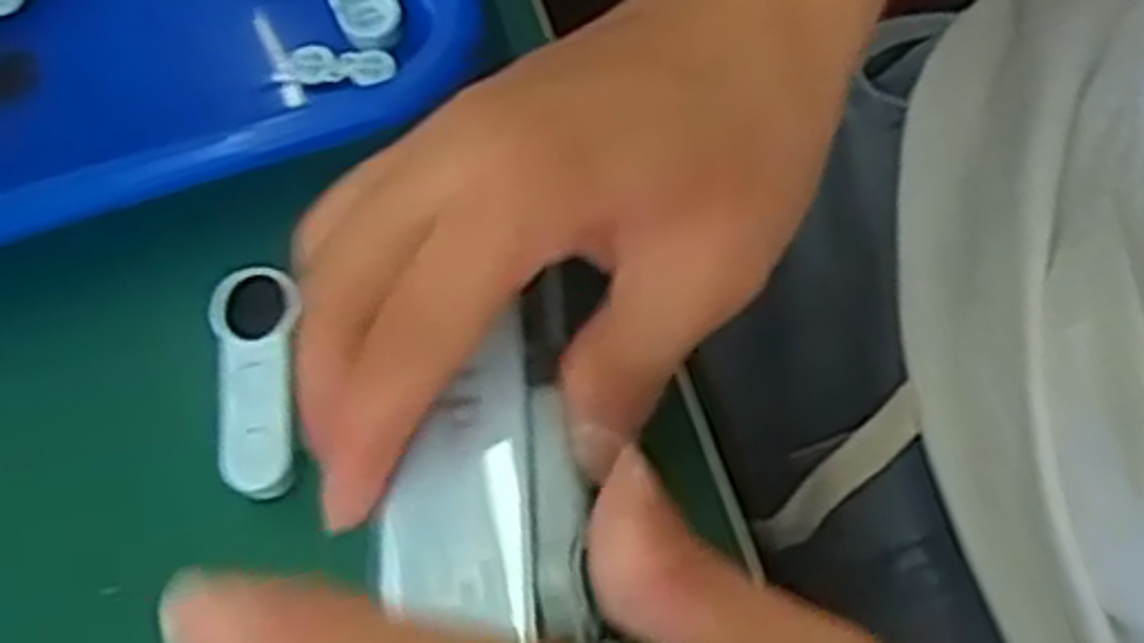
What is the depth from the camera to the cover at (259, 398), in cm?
28.8
